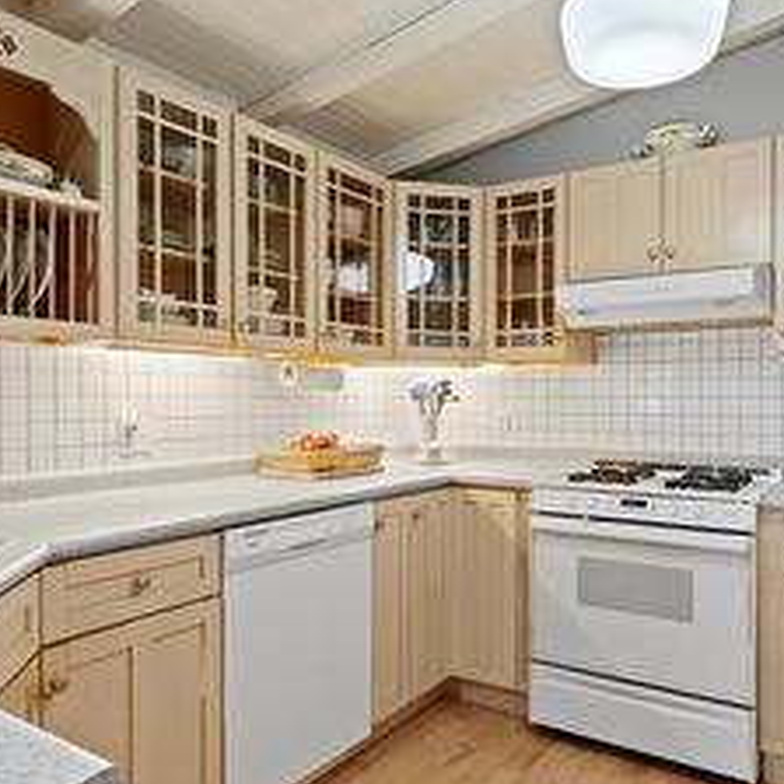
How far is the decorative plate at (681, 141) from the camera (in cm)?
278.5
